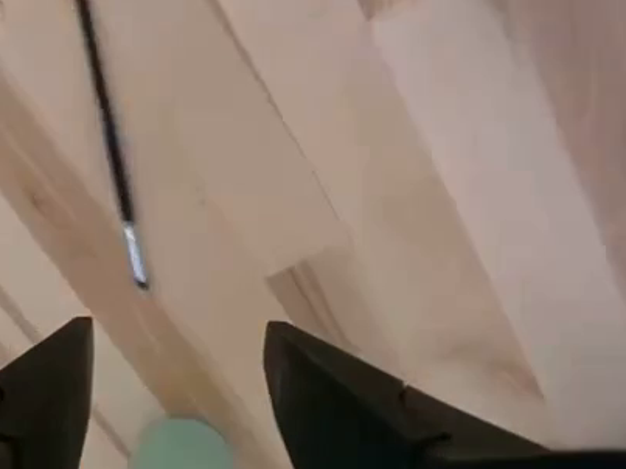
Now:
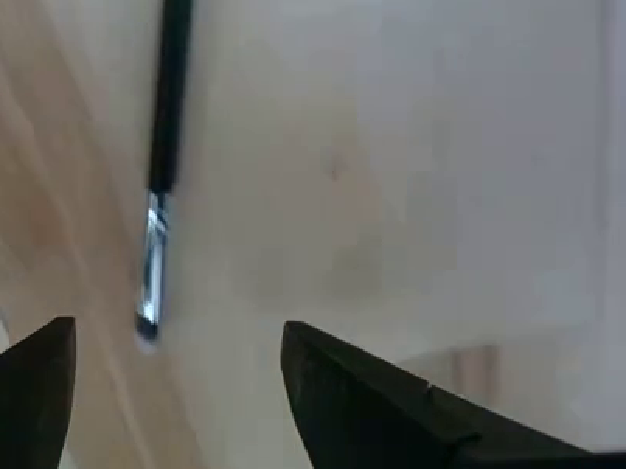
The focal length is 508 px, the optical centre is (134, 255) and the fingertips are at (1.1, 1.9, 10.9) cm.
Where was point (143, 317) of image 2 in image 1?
[138, 280]
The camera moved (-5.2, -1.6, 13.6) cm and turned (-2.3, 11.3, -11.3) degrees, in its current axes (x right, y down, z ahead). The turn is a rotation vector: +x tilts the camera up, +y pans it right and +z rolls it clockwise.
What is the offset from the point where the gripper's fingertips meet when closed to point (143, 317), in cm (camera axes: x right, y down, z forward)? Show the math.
Match in image 1: (138, 280)
Lens distortion: small
Without the rotation = (138, 280) rotated by (2.3, -11.3, 11.3) degrees = (34, 250)
Shift in x = 34 - 143 = -109 px
Pixels from centre = 34 - 134 = -100 px
Depth = (focal length · move right - pixels from centre · move ahead) / shift = (508 · (-5.2) - (-100) · 13.6) / (-109) = (-2641.6 - (-1360)) / (-109) = -1281.6 / (-109) = 11.8 cm
Right of the camera = (x - centre x) · depth / focal length = (143 - 134) · 11.8 / 508 = 0.2 cm
Down from the camera = (y - centre y) · depth / focal length = (317 - 255) · 11.8 / 508 = 1.4 cm
Offset = (right, down, depth) - fingertips = (0.2, 1.4, 11.8) - (1.1, 1.9, 10.9) = (-0.9, -0.5, 0.9) cm
If I closed now, would that point be between the fingertips? maybe
